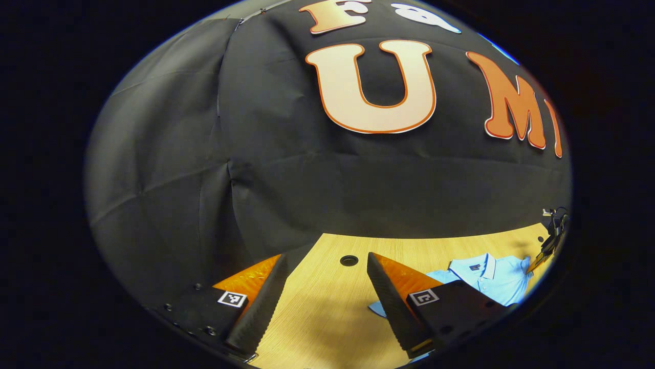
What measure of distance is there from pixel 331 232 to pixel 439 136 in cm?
51.4

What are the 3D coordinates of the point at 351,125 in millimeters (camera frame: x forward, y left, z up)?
(393, -63, 182)

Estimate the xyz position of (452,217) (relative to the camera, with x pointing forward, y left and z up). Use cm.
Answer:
(40.9, -40.4, -10.6)

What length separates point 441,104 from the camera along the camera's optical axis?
0.916 feet

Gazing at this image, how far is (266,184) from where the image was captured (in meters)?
0.494

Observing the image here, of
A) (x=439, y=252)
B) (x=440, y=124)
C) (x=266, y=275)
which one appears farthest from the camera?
(x=439, y=252)

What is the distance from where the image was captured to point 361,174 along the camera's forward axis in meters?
0.455

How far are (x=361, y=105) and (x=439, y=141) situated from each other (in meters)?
0.224

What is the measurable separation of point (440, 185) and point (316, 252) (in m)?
0.449

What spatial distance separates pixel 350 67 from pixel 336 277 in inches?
25.10

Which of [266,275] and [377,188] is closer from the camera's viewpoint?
[266,275]

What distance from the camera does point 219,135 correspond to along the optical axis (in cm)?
41.6

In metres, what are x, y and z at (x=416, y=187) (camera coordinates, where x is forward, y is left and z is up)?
(0.410, -0.248, 0.002)

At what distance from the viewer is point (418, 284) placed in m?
0.079

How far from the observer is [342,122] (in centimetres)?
39.8

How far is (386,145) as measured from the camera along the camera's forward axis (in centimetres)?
38.7

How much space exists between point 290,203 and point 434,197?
45.1 cm

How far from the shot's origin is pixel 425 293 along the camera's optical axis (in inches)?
2.45

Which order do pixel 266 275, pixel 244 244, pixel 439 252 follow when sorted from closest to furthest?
pixel 266 275, pixel 439 252, pixel 244 244

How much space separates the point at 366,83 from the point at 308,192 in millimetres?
404

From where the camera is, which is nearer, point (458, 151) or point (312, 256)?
point (458, 151)

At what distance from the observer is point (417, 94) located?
29.0 centimetres

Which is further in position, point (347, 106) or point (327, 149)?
point (327, 149)
